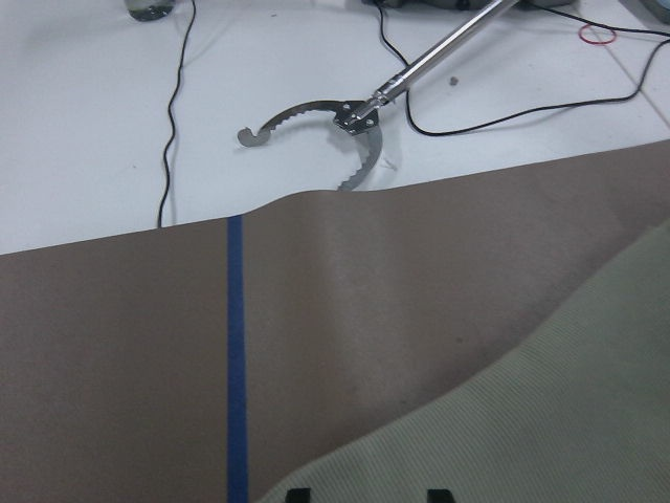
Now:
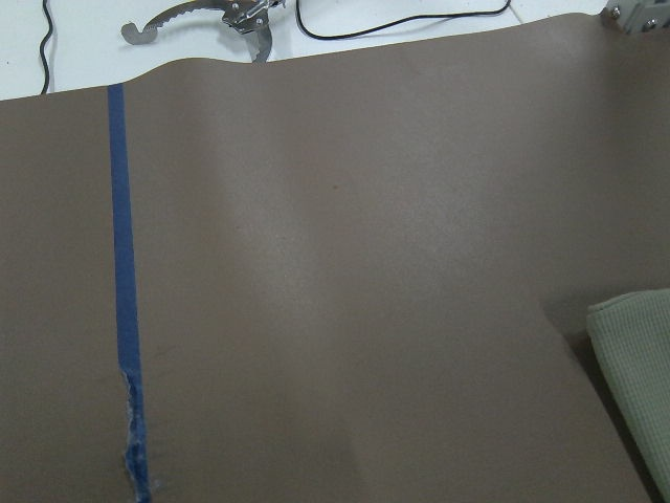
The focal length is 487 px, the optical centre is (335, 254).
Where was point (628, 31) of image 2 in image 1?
out of view
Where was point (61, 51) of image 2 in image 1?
[181, 155]
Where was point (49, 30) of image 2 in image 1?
[172, 134]
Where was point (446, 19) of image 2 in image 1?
[568, 108]
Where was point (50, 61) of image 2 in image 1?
[172, 166]
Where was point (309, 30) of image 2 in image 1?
[419, 127]
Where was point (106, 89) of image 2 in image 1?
[226, 222]
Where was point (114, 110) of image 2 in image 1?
[233, 245]
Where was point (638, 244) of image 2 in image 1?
out of view
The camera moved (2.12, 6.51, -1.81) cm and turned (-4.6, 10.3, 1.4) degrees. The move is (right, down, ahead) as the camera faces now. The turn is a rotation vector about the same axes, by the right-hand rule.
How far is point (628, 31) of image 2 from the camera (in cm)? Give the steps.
Same point in image 1: out of view, so can't triangulate
Depth ≈ 36.3 cm
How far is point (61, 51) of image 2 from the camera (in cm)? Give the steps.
Same point in image 1: (181, 155)
Lens distortion: small
Without the rotation = (181, 155) rotated by (4.6, -10.3, -1.4) degrees = (70, 109)
Disparity in y = 109 − 51 = 58 px
Pixels from centre = 109 − 254 = -145 px
Depth = (focal length × move down − pixels from centre × move ahead) / disparity = (487 × 6.51 − (-145) × (-1.81)) / 58 = (3170.37 − 262.45) / 58 = 2907.92 / 58 = 50.1 cm
